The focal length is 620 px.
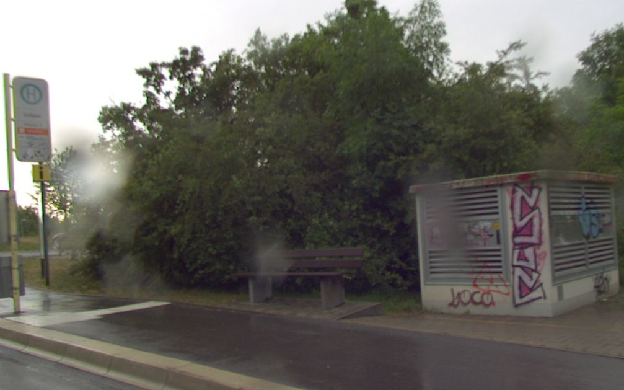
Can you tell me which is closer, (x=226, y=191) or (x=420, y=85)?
(x=226, y=191)

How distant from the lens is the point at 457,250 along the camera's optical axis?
347 inches

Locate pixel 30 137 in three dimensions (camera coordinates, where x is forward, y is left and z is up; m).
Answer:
(10.04, 4.50, 0.88)

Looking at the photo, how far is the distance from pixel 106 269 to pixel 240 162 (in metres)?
6.27

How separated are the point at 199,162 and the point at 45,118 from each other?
2.53 meters

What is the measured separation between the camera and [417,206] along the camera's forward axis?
9210 mm

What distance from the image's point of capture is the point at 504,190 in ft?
27.2

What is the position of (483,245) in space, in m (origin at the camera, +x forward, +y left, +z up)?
(8.55, -2.39, -0.68)

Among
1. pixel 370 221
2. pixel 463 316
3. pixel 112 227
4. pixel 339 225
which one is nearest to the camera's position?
pixel 463 316

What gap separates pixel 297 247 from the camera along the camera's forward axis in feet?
34.0

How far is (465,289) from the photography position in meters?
8.70

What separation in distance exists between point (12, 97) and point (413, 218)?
679cm

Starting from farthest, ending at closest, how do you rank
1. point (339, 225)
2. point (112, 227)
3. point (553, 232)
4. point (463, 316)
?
point (112, 227) → point (339, 225) → point (463, 316) → point (553, 232)

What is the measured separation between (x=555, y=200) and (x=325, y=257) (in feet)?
11.9

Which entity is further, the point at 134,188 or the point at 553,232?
the point at 134,188

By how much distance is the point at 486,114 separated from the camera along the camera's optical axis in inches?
412

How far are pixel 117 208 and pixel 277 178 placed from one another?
2.92 meters

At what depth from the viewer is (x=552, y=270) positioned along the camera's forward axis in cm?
785

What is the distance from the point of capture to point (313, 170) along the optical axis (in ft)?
36.8

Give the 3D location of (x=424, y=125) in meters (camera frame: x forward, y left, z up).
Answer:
(11.28, -2.06, 1.22)

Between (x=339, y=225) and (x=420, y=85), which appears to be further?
(x=420, y=85)

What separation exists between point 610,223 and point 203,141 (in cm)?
687

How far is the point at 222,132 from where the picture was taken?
411 inches
